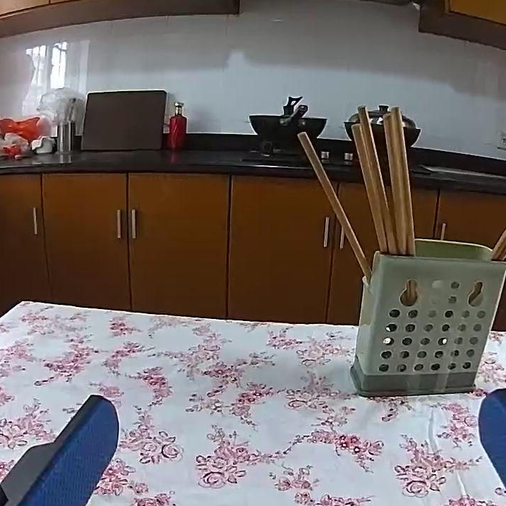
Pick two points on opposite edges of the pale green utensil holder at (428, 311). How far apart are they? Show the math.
Actual size ≈ 15.5 cm
Opposite edges: (418, 394), (441, 241)
Apparent size = √((441 - 418)² + (394 - 241)²) = 155 px
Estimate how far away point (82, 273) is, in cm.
156.1
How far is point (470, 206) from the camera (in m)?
1.552
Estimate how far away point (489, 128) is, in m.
2.013
